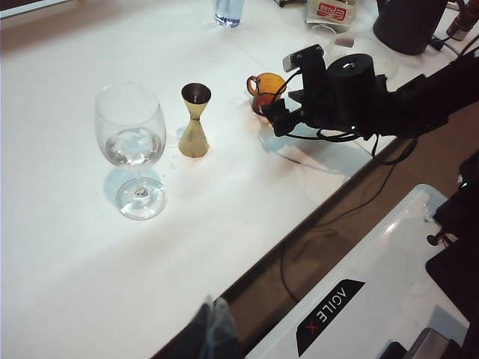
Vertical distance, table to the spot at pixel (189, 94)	11.9 centimeters.
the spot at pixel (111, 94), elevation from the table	20.0 centimeters.
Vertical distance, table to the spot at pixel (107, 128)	19.2 centimeters.
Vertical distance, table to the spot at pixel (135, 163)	14.2 centimeters.
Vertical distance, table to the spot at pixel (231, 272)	0.0 centimeters.
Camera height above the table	47.8 centimeters.
